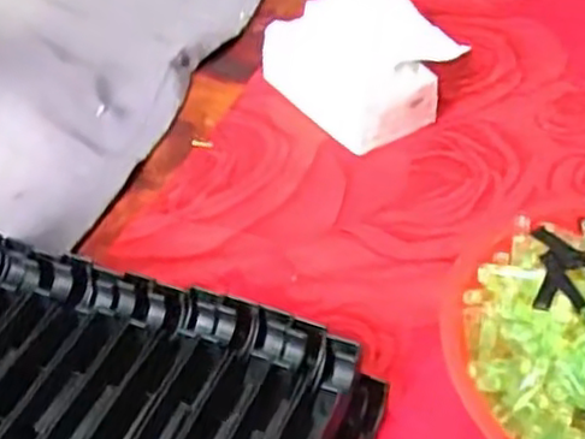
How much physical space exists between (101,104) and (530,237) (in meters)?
0.458

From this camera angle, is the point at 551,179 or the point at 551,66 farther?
the point at 551,66

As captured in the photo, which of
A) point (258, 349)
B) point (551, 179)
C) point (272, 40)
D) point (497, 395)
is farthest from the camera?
point (272, 40)

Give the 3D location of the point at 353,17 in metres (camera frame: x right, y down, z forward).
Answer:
(0.057, -0.191, 0.775)

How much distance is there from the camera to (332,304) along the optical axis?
591 mm

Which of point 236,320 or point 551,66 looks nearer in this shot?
point 236,320

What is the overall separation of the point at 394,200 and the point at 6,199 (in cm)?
33.5

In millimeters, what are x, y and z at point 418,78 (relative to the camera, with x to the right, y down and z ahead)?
(112, -126, 734)

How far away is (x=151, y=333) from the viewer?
0.517 meters

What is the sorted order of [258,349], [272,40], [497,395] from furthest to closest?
[272,40] > [258,349] > [497,395]

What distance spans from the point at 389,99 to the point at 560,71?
0.708 feet

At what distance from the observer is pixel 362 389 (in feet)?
1.677

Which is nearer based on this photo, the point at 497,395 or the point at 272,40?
the point at 497,395

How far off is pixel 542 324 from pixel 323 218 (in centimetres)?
22.7

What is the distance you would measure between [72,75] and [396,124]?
351 millimetres

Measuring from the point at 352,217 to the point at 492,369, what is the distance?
22.5cm

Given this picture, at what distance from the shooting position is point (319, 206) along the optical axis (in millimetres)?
678

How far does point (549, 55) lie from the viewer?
85.3cm

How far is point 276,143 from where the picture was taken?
0.752 metres

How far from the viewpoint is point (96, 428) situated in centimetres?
46.4

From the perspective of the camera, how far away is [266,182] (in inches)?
27.87

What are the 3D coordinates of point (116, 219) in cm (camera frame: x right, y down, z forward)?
(-14.7, 0.0, 68.0)

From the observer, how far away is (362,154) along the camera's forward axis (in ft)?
2.384
